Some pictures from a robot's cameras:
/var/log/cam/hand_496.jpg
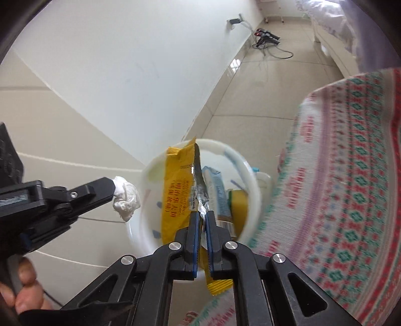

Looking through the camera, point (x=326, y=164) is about 105 mm away.
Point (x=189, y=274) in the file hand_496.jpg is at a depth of 63 mm.
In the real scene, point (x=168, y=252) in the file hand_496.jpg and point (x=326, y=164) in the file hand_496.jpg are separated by 143 mm, point to point.
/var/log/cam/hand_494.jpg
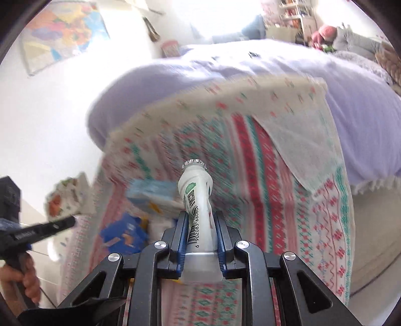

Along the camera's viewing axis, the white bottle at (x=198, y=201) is 115 mm out.
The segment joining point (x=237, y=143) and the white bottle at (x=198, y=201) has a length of 119 mm.
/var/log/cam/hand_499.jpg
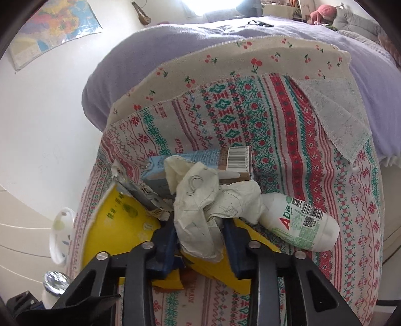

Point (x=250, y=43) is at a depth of 154 mm.
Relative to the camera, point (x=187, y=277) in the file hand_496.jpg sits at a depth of 63 mm.
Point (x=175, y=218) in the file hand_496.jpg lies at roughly 143 mm from the camera.
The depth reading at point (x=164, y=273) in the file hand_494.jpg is 61 mm.
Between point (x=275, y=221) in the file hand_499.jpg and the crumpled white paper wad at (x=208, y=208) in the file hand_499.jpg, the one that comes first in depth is the crumpled white paper wad at (x=208, y=208) in the file hand_499.jpg.
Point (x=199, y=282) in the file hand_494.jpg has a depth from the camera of 75 mm.
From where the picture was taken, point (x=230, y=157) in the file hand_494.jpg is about 216 mm away.
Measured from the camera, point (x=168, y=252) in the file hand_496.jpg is 70 mm away.
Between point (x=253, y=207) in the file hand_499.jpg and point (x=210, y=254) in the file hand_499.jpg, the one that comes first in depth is point (x=210, y=254) in the file hand_499.jpg.
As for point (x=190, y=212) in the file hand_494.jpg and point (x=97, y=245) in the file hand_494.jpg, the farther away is point (x=97, y=245) in the file hand_494.jpg.
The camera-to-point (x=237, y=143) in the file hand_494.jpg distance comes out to 204 mm.
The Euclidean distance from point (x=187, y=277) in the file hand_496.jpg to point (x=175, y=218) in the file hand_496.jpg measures 82 mm.
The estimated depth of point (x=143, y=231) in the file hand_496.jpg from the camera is 208 mm.
